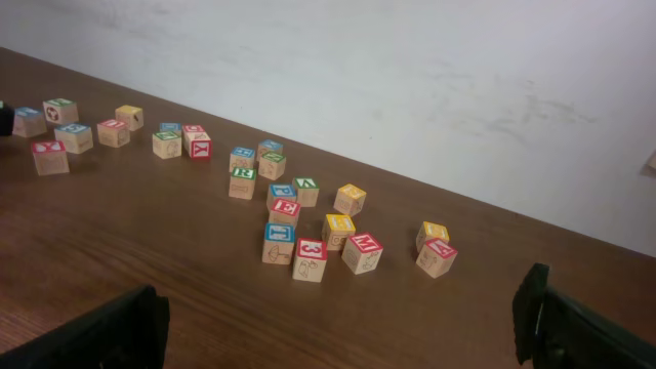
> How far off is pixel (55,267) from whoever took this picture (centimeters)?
28.9 centimeters from the camera.
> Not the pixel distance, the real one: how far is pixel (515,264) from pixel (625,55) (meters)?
Roughly 0.325 meters.
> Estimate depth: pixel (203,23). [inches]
It's about 24.2 inches away.
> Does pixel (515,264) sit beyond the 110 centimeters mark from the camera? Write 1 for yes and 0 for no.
0
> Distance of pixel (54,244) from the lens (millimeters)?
The camera is 311 millimeters from pixel (54,244).
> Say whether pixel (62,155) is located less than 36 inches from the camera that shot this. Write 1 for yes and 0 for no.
1
